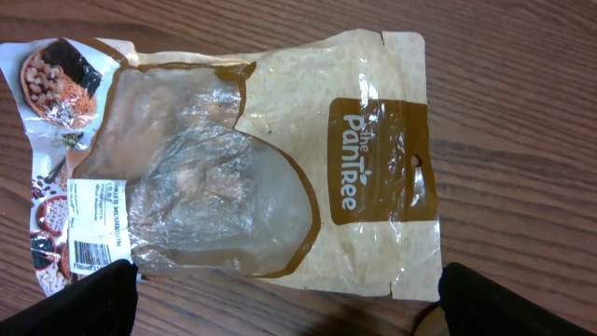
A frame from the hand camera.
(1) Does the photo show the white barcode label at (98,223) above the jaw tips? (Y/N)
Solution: Y
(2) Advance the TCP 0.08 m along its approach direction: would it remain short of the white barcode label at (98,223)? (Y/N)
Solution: N
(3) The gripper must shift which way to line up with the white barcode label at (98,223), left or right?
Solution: left
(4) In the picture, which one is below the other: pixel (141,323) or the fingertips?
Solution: pixel (141,323)
